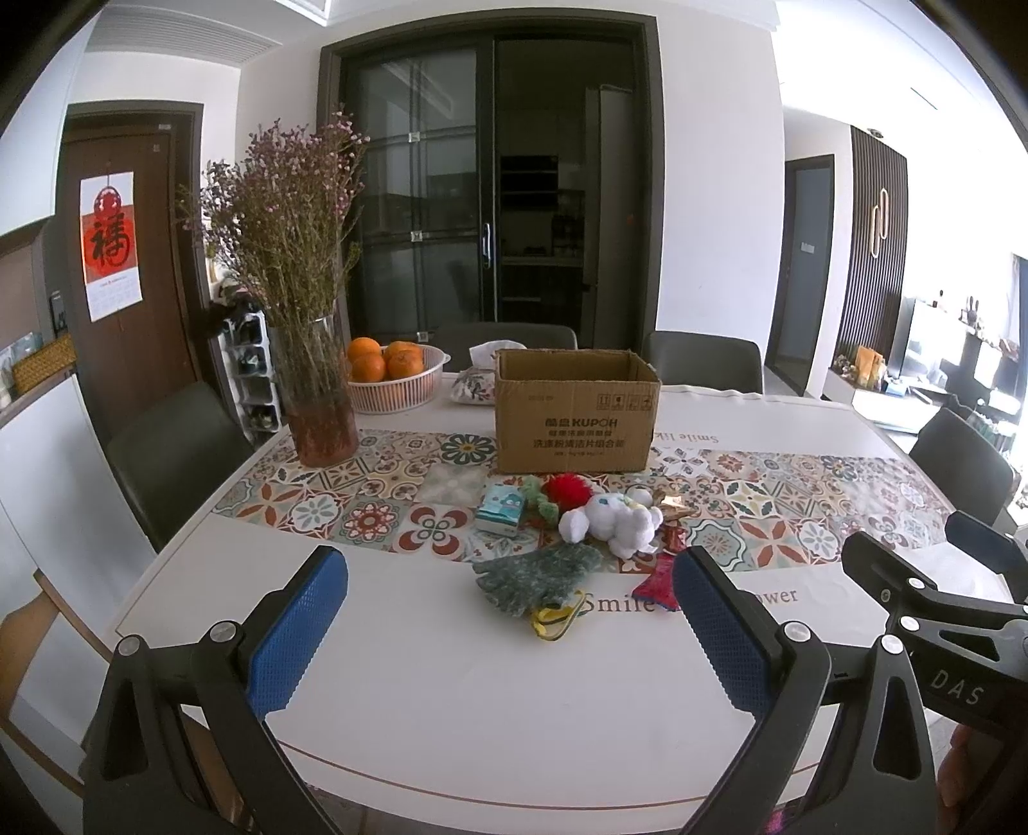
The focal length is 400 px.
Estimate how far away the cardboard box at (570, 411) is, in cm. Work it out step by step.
Real size: about 22.9 cm
Edges: (495, 411), (655, 411)
Size in pixels = 655 - 495 = 160 px
Depth = focal length * real size / size in pixels = 400 * 22.9 / 160 = 57.2 cm
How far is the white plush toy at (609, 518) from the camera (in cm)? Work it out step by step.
Real size: about 7.5 cm
Edges: (605, 493), (616, 556)
Size in pixels = sqrt((616 - 605)^2 + (556 - 493)^2) = 64 px
Depth = focal length * real size / size in pixels = 400 * 7.5 / 64 = 46.9 cm
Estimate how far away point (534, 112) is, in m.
1.423
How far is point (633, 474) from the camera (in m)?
0.595
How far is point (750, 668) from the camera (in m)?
0.063
